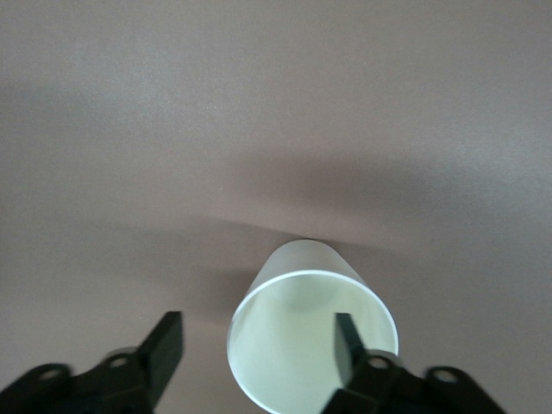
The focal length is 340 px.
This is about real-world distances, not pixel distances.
Query: what is distance between pixel (341, 310) and pixel (261, 148)
Result: 4.6 inches.
Query: What is the depth value of pixel (279, 245)?
Result: 9.0 inches.
Query: Taking 7.4 inches as the threshold, is pixel (489, 366) beyond it from the camera?
Result: Yes.
Query: How far away from the viewer does pixel (261, 148) sit?
Result: 8.4 inches.
Query: Which one's further back, pixel (213, 33) or pixel (473, 372)?
Result: Pixel (473, 372).
